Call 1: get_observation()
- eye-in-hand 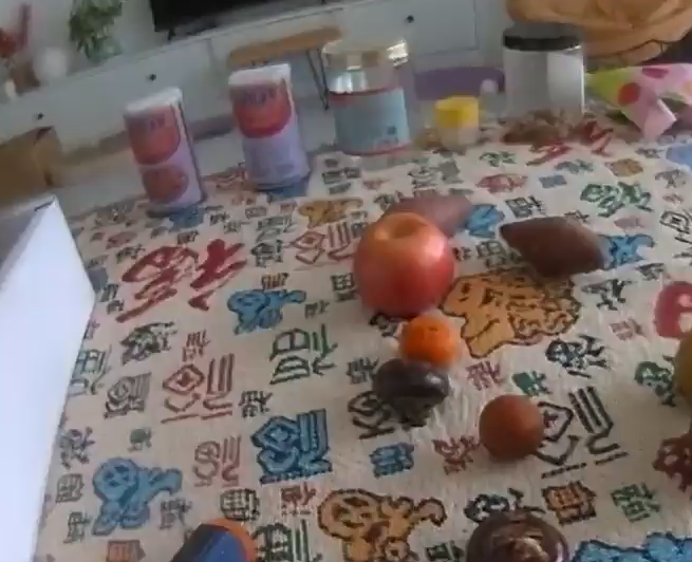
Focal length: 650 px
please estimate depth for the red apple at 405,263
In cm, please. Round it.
about 40 cm
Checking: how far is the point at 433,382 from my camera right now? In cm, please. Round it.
about 33 cm
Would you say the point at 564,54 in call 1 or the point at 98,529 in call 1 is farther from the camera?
the point at 564,54 in call 1
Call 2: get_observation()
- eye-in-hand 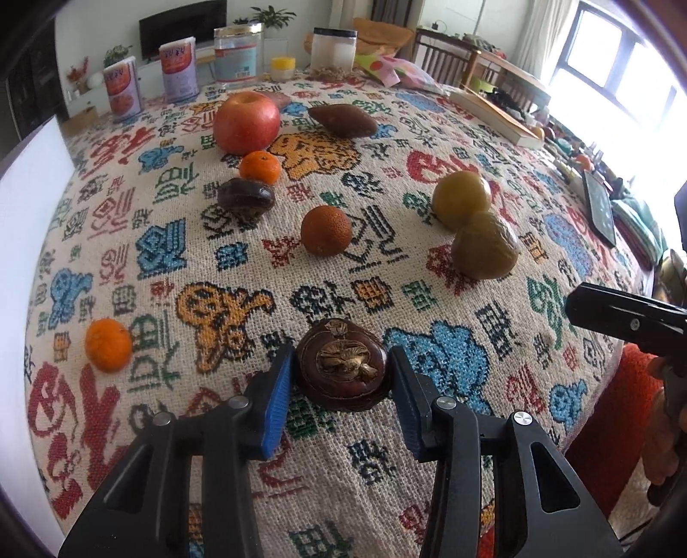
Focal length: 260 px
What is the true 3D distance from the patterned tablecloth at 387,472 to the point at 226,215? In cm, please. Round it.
about 19 cm
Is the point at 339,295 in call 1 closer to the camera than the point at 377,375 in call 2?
no
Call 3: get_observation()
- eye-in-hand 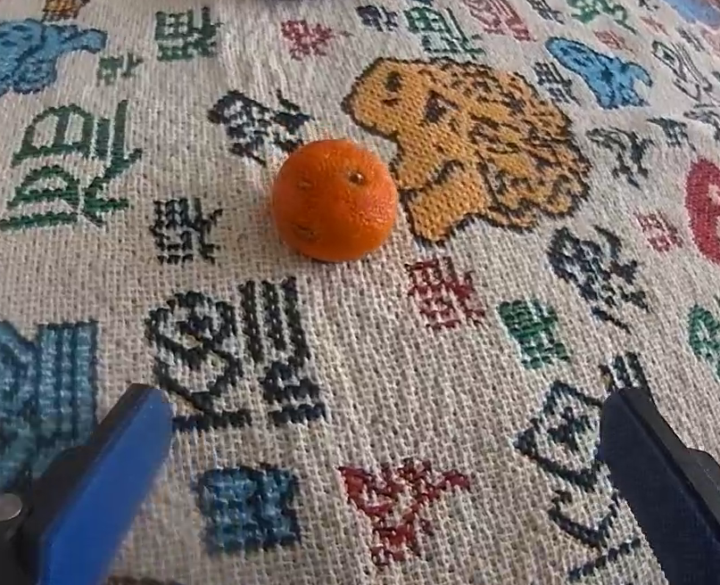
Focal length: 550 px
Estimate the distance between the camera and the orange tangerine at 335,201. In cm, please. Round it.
about 13 cm
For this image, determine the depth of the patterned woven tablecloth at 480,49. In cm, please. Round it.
about 22 cm
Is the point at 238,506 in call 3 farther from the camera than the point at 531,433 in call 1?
no
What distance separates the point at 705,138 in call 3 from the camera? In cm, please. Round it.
about 21 cm
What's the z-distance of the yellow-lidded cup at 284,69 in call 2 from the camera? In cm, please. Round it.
about 36 cm
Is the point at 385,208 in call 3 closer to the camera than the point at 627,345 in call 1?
yes
